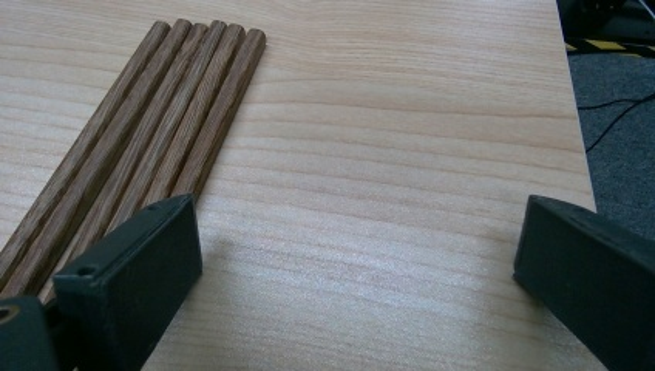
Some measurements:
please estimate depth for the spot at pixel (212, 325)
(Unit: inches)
about 3.6 in

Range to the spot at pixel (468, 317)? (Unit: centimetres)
about 9.2 cm

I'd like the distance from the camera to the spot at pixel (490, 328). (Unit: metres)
about 0.090 m

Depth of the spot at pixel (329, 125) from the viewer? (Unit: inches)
about 4.8 in

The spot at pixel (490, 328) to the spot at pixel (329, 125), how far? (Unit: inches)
about 3.2 in

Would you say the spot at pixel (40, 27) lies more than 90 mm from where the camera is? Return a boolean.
true

